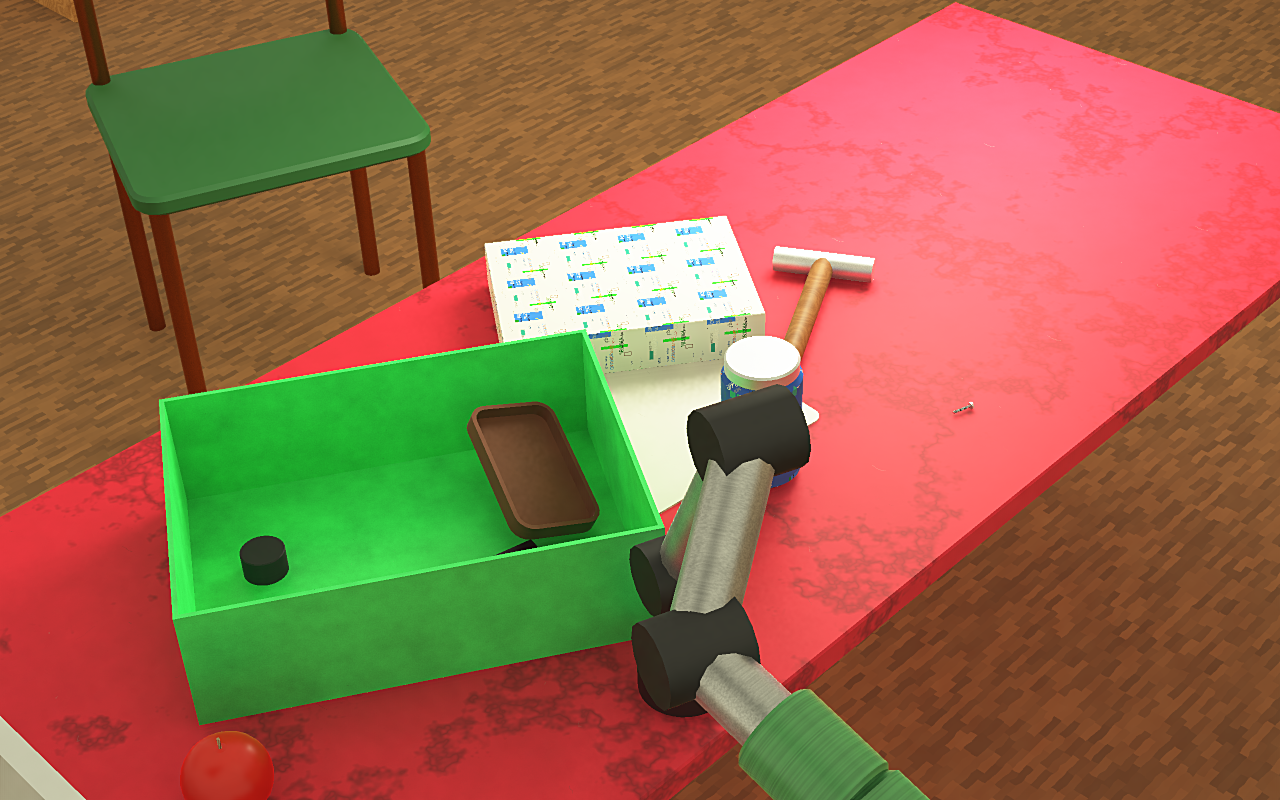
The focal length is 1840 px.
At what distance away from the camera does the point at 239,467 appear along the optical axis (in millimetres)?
1739

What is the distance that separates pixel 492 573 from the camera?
58.98 inches

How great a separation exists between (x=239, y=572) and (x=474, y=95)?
2230 millimetres

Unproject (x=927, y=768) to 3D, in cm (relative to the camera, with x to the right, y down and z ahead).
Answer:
(35.7, 45.7, 227.8)

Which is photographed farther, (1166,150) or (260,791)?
(1166,150)

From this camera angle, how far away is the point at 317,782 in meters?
1.466

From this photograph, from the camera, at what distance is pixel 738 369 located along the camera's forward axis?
1.670 metres

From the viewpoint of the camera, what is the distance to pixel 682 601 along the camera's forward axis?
3.920 ft

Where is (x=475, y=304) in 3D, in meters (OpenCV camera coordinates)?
(-0.180, -0.104, 2.008)

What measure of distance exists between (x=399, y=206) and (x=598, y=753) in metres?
2.072

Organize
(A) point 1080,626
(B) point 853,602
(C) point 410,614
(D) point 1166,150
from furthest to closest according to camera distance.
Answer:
(A) point 1080,626
(D) point 1166,150
(B) point 853,602
(C) point 410,614

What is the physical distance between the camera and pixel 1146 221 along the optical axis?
2.102 metres

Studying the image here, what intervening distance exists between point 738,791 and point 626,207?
0.727 meters

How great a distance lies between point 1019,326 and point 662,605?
685 mm

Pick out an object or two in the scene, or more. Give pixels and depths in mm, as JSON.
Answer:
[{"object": "cylinder", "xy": [264, 560], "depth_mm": 1635}, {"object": "hammer", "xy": [816, 284], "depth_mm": 1969}]

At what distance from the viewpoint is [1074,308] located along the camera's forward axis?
6.451ft

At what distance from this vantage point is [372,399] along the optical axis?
173.1 cm

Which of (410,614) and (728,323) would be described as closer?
(410,614)
